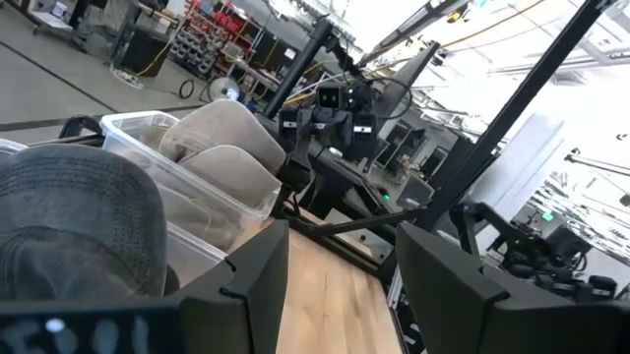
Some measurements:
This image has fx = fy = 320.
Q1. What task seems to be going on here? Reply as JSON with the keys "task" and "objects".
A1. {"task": "handling or sorting caps with a gripper", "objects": ["caps", "clear plastic bins"]}

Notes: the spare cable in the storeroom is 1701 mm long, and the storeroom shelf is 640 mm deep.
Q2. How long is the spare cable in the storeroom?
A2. The spare cable is 1701 mm long.

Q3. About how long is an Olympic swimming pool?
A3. An Olympic swimming pool is 50 metres long.

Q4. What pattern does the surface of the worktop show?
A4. It has a light wood grain with visible plank-like strips.

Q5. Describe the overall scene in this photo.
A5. A camera near a gripper with two dark fingers looks over a wooden work surface with clear plastic bins holding caps. Behind it are black metal framing, robotic equipment and cables in a large, bright workshop. The view is tilted, so the ceiling lights and beams run diagonally.

Q6. What's the distance from my viewpoint to the dark grey hat at pixel <80, 226> in centimetres?
A6. Its depth is about 22.9 centimetres.

